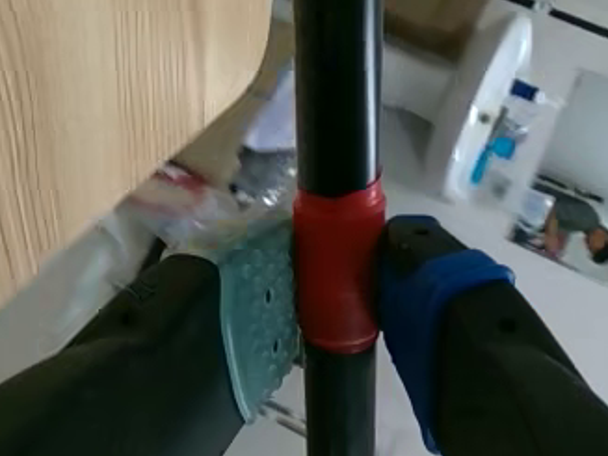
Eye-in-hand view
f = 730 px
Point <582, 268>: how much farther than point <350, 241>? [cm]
The extra depth of point <582, 268> over point <350, 241> is 210.3 cm.
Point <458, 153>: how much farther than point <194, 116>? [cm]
The extra depth of point <458, 153> over point <194, 116> is 158.7 cm.
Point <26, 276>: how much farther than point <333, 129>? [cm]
The extra depth of point <26, 276> over point <333, 129> is 28.2 cm.
